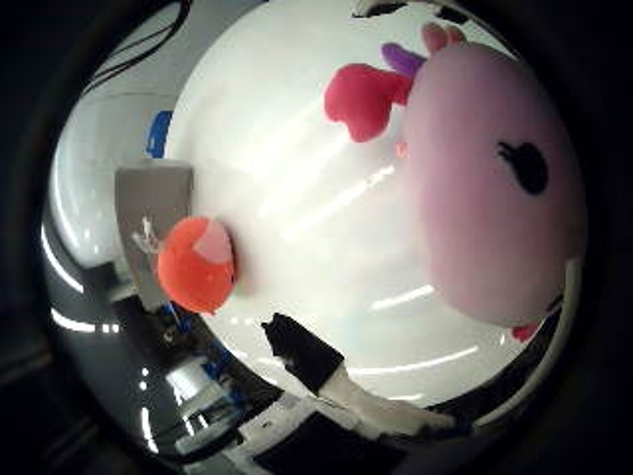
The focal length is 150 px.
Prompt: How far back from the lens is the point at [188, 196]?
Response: 0.236 m

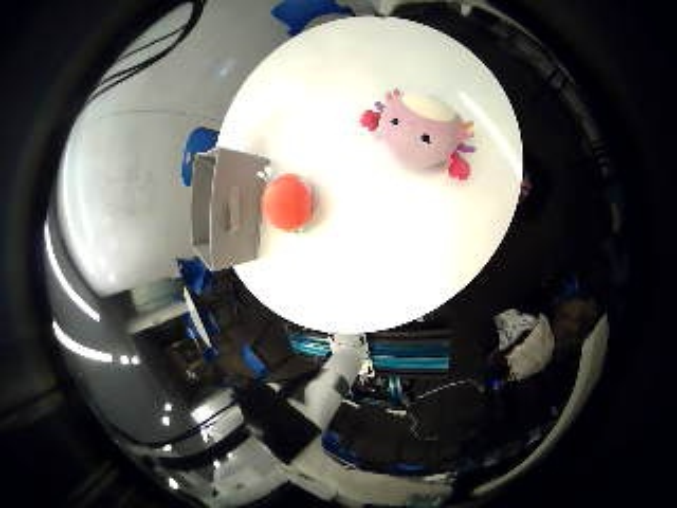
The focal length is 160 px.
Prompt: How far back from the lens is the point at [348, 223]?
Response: 0.325 m

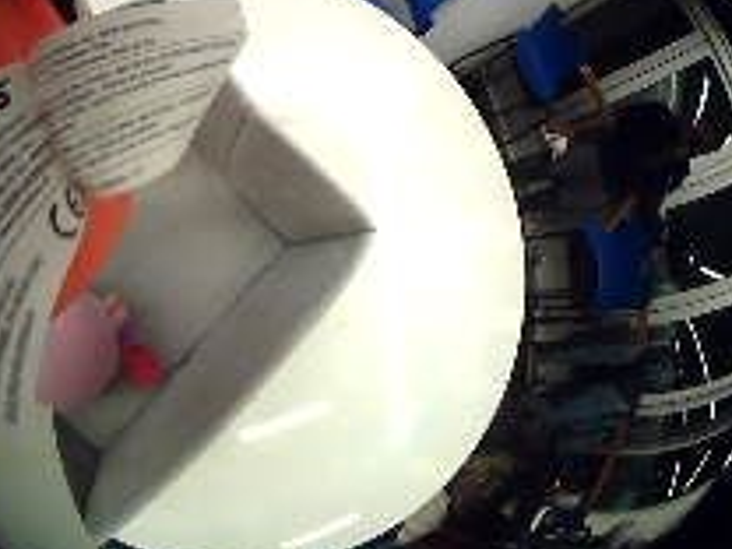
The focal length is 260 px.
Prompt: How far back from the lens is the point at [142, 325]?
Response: 0.199 m

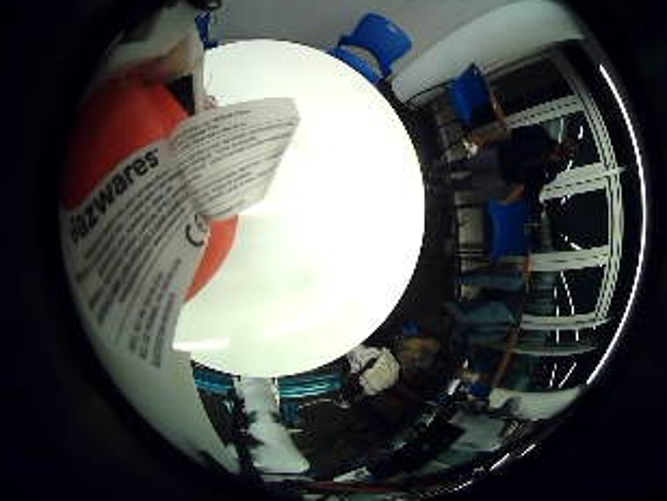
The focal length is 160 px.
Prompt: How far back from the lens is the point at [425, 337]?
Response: 1.112 m

